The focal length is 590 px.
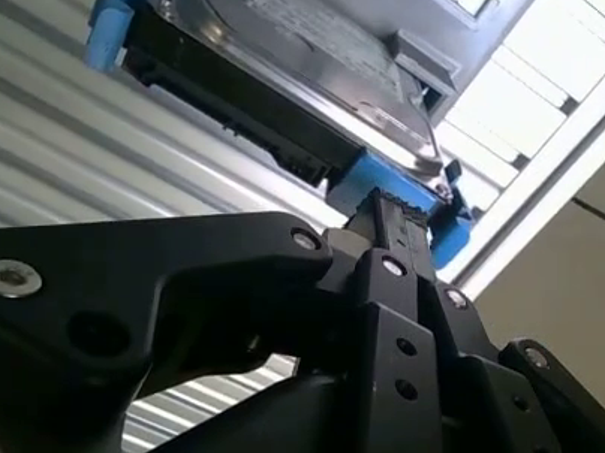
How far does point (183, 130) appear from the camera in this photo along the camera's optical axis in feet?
1.105

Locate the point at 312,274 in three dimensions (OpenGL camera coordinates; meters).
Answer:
(0.002, -0.008, -0.103)

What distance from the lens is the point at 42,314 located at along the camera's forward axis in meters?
0.070

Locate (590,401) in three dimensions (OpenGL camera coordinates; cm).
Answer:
(5.2, -3.1, -9.9)

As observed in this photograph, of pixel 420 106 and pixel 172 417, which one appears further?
pixel 172 417

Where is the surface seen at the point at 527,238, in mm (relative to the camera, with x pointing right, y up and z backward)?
(140, -7, -353)

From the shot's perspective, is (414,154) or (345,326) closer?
(345,326)

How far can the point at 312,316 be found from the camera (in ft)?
0.344

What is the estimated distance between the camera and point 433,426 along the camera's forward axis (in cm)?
7.4

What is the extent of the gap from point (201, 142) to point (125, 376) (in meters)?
0.281

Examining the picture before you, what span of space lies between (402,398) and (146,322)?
0.112 ft

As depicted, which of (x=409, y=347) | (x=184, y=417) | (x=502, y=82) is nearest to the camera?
(x=409, y=347)

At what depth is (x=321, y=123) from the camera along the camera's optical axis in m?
0.167

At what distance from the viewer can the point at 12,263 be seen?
7.5 cm

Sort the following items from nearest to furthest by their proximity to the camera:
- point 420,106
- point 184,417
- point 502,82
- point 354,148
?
1. point 354,148
2. point 420,106
3. point 502,82
4. point 184,417

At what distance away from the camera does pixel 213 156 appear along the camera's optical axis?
0.343m

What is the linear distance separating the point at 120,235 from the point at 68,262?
0.011 m

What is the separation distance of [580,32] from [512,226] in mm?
116

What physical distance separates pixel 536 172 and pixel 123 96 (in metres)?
0.233

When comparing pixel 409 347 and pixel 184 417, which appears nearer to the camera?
pixel 409 347

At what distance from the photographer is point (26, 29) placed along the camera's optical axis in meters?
0.317

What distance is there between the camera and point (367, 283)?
3.99 inches

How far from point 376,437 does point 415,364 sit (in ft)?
0.064
